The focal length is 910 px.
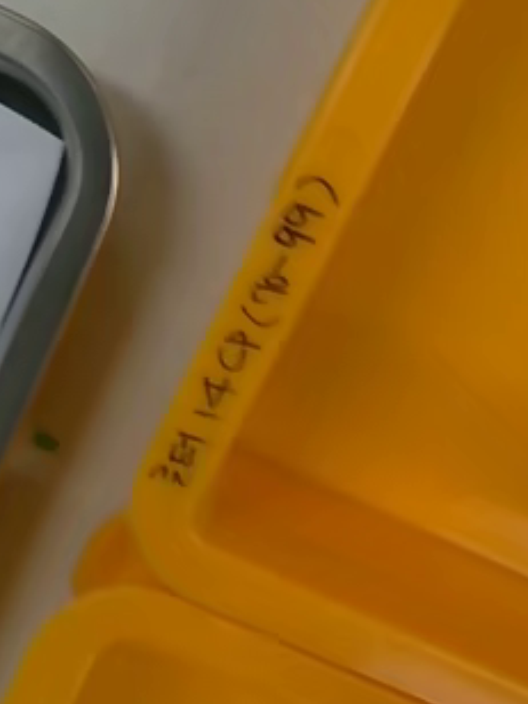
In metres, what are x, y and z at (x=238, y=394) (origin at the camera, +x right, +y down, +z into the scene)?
(-0.006, 0.009, 0.203)

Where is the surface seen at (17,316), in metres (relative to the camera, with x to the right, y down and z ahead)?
(-0.066, -0.010, 0.239)

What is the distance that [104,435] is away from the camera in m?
0.28

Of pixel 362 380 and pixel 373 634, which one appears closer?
pixel 373 634

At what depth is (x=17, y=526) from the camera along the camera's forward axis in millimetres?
282

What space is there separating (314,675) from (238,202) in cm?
12.9

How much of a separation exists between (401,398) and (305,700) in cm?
9.3

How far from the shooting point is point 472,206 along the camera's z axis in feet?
0.85

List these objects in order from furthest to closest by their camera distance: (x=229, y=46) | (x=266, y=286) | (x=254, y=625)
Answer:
1. (x=229, y=46)
2. (x=254, y=625)
3. (x=266, y=286)

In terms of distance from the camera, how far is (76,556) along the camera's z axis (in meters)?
0.28

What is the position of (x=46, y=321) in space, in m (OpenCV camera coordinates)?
(-0.057, -0.008, 0.234)

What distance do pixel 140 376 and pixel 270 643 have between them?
9.1cm

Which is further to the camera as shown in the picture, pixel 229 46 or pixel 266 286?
pixel 229 46

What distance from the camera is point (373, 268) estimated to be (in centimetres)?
26.4

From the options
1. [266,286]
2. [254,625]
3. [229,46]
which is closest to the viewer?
[266,286]

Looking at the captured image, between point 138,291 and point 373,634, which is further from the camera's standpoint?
point 138,291

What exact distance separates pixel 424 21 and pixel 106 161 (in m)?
0.09

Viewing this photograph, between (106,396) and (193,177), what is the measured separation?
2.79 inches

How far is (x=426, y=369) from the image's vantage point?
10.72 inches

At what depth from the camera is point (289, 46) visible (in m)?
0.25

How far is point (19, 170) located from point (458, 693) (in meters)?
0.17

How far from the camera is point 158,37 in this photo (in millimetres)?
247

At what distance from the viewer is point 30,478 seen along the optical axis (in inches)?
10.96
